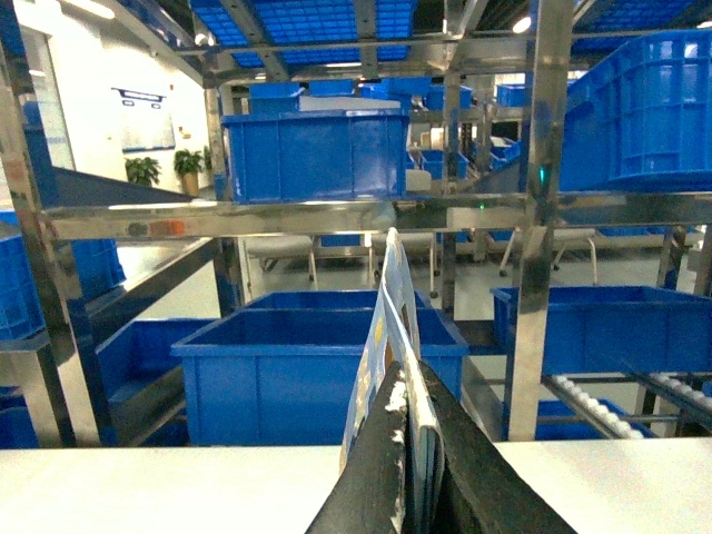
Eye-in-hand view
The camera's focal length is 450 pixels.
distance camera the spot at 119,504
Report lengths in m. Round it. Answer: Roughly 0.56 metres.
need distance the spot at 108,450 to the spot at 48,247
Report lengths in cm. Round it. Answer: About 31 centimetres apart.
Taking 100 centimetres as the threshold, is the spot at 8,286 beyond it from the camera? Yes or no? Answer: no
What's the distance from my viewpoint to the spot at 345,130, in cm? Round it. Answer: 83 centimetres or so.
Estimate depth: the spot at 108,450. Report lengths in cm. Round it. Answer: It's roughly 66 centimetres from the lens.
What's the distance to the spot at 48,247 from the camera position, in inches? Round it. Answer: 24 inches.
